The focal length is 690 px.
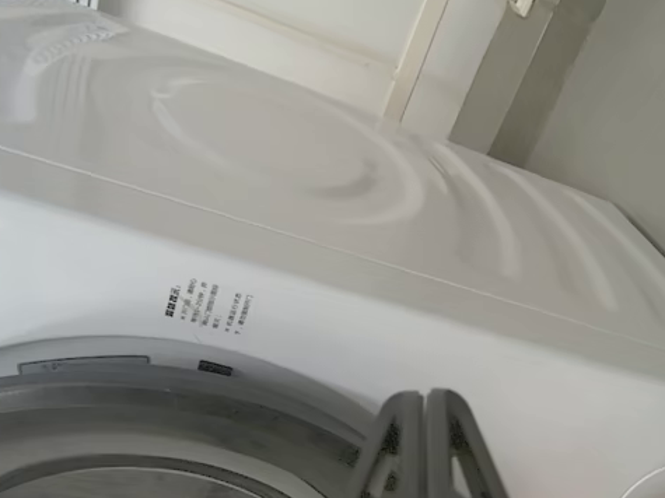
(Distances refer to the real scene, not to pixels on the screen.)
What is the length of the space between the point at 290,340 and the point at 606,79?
76.8 cm

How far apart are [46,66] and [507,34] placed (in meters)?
0.854

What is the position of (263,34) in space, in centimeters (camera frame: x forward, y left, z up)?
(124.5, 11.8, 37.3)

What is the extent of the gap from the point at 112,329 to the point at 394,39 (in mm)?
955

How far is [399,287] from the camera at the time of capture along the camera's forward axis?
1.454 feet

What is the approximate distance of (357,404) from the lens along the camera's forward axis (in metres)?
0.456

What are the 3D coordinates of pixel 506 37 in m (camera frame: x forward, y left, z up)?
(1.191, -0.300, 0.366)

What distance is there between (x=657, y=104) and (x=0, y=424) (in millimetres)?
798

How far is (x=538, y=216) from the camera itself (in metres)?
0.674

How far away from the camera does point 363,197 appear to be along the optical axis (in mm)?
556

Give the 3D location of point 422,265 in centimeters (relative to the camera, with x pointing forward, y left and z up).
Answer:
(48.4, -6.3, -1.2)

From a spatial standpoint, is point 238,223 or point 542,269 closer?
point 238,223

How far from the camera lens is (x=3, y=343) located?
16.86 inches

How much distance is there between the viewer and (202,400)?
403mm

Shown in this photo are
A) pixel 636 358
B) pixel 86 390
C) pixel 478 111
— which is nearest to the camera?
pixel 86 390

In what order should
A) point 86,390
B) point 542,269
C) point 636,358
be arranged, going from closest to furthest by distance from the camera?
point 86,390 < point 636,358 < point 542,269

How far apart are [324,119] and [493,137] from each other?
1.721ft

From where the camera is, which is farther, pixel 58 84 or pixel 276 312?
pixel 58 84

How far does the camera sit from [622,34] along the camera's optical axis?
988mm

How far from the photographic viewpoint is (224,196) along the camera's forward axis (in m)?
0.476

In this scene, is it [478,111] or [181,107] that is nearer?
[181,107]

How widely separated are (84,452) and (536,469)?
1.023 ft

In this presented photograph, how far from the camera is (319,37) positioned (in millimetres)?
1242
